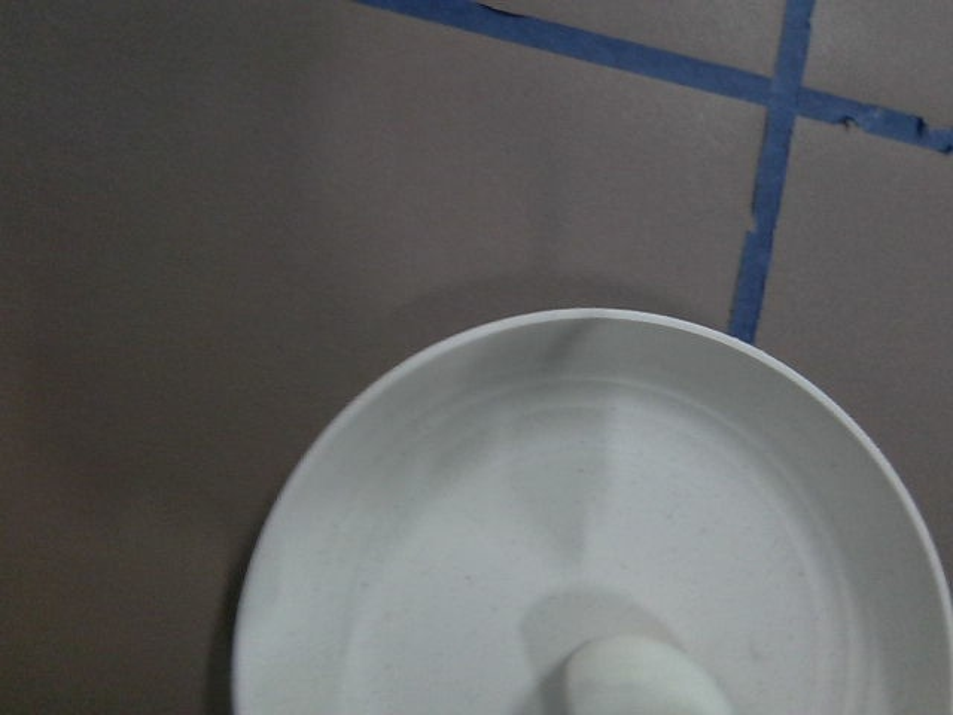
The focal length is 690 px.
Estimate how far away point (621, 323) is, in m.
0.207
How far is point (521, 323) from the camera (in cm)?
20.4
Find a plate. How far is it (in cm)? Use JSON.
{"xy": [374, 493], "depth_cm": 20.8}
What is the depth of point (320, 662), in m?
0.205
